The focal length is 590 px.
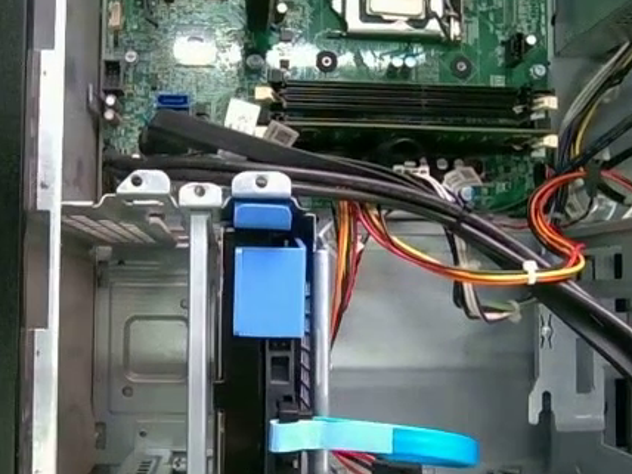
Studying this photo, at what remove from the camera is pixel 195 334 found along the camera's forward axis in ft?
0.550

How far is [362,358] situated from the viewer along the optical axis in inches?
12.90

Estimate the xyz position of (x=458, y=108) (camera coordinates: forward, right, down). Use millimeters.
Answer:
(325, 75, -68)

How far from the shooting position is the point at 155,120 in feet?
0.823

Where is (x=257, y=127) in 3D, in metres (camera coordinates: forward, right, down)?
(0.282, -0.028, -0.052)

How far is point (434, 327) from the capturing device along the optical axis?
1.106 feet

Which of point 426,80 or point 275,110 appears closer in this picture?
point 275,110

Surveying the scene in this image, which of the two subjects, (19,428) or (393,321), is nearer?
(19,428)

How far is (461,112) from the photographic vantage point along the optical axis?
1.068 ft

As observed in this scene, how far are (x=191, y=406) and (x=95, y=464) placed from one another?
0.154m

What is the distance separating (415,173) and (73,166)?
0.539ft

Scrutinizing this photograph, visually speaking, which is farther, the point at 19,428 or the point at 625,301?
the point at 625,301

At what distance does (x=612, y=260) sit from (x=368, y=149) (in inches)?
4.98

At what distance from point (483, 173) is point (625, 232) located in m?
0.078

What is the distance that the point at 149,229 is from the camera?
23.4 cm

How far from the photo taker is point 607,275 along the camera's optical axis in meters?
0.290

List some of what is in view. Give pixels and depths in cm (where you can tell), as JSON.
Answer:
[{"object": "light-blue flat cable", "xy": [374, 439]}, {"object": "metal drive cage", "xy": [130, 358], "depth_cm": 30.5}, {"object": "disk", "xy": [269, 290], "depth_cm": 16.8}]

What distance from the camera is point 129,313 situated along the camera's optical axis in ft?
1.010
